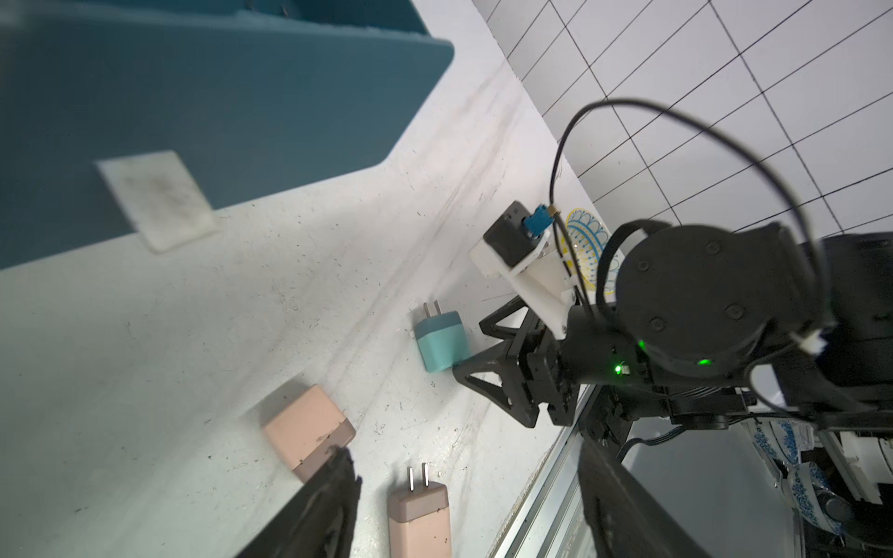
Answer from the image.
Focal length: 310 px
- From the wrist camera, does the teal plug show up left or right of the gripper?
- left
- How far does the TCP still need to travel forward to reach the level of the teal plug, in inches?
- 6.6 inches
